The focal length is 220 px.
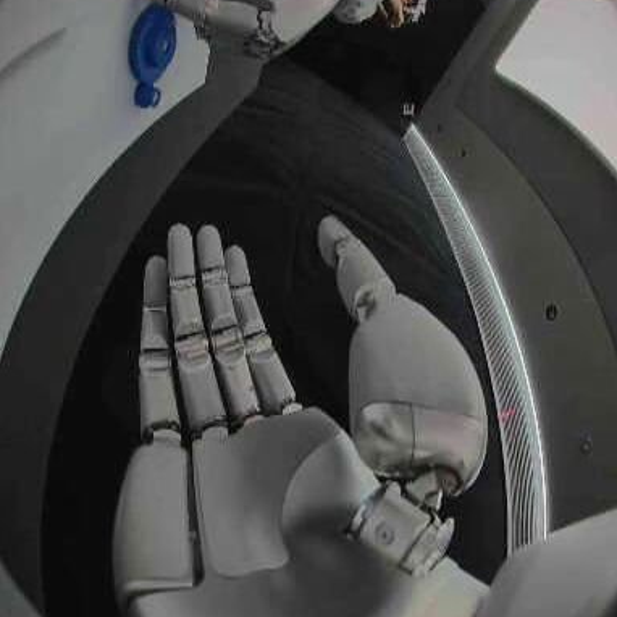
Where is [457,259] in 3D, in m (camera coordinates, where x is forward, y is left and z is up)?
(1.677, -1.358, 0.331)

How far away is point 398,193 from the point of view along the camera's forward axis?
5.266 ft

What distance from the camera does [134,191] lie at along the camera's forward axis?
19.7 cm

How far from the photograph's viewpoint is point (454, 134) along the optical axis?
1.803m

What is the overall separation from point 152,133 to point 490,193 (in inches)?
86.11

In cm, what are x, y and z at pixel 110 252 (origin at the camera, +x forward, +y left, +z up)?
(18.6, 23.2, 4.7)

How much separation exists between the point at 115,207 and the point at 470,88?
305.3cm

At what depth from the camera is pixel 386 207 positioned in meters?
1.361

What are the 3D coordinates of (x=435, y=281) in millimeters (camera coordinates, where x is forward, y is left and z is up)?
(1286, -836, 128)

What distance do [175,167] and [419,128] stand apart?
3495 millimetres

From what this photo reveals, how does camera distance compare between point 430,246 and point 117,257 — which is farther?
point 430,246

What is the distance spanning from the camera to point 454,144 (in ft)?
5.951

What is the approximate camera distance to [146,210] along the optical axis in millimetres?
243

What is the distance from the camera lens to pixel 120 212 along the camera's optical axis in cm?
18.3

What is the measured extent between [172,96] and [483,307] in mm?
1919

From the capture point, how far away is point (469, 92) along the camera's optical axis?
1.534 metres

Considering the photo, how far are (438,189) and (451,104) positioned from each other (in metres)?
0.979

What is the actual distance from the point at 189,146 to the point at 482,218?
6.842 ft

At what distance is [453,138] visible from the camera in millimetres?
1837
